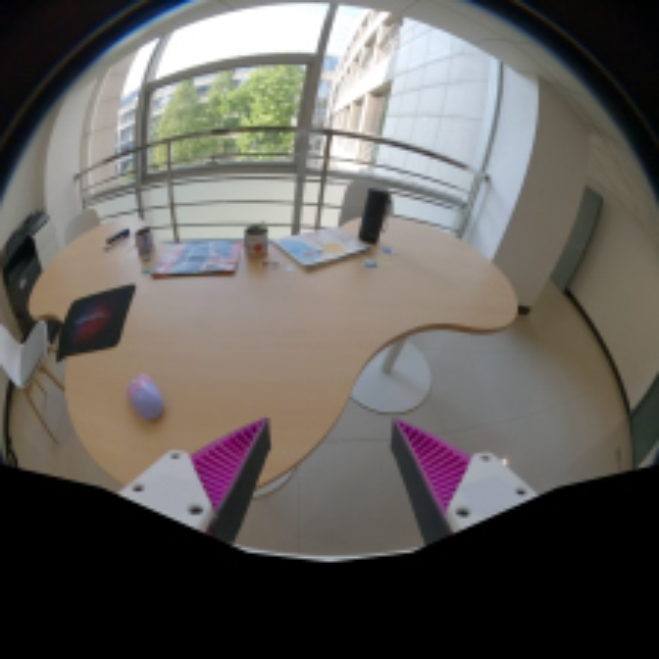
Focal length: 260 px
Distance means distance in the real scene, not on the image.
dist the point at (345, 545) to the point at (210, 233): 245.8 cm
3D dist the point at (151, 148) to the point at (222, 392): 236.0 cm
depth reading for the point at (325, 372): 49.9 cm
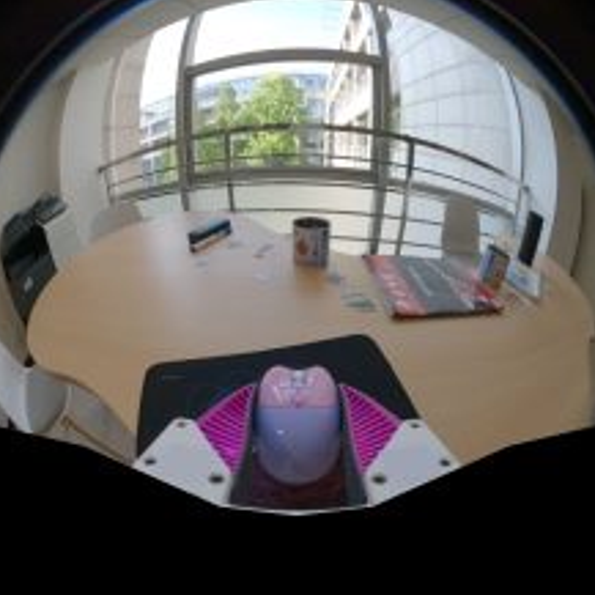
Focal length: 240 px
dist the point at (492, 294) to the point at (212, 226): 70.4 cm
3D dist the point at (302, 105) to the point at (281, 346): 170.0 cm
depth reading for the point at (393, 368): 27.1 cm
